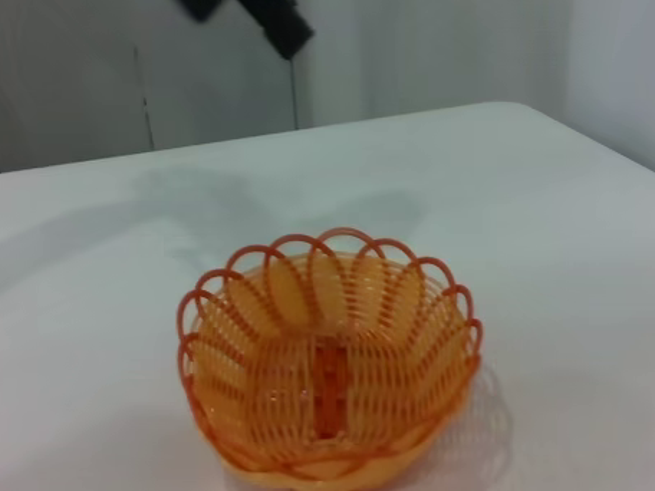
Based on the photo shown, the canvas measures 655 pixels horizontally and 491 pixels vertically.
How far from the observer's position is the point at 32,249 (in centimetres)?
51.1

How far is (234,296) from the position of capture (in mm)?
425

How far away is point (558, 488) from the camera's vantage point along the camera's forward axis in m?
0.33

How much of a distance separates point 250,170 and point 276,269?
0.19 meters

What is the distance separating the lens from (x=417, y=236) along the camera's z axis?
1.694 feet

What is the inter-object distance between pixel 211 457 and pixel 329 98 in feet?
3.17

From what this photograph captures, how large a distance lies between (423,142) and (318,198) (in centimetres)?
12.8

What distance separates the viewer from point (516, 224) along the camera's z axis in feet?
1.74

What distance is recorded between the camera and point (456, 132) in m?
0.68

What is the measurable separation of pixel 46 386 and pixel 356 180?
27.2cm

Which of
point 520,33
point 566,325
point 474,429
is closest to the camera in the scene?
point 474,429

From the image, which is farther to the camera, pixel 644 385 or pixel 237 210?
pixel 237 210

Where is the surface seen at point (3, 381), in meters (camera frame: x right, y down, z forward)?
(-0.146, 0.061, 0.395)

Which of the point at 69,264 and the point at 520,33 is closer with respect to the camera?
the point at 69,264

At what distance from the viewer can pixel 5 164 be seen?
1414 mm

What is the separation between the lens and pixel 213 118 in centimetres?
144.1

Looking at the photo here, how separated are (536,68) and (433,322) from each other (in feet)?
1.44

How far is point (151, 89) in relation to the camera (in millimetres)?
1395

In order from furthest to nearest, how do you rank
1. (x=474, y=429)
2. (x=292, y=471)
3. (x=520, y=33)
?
1. (x=520, y=33)
2. (x=474, y=429)
3. (x=292, y=471)

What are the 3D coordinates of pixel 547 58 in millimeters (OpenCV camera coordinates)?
(187, -160, 742)

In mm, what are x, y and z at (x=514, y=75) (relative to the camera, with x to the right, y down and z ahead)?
(171, -156, 796)

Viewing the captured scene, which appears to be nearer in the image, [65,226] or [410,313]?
[410,313]

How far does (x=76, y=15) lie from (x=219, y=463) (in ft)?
3.67
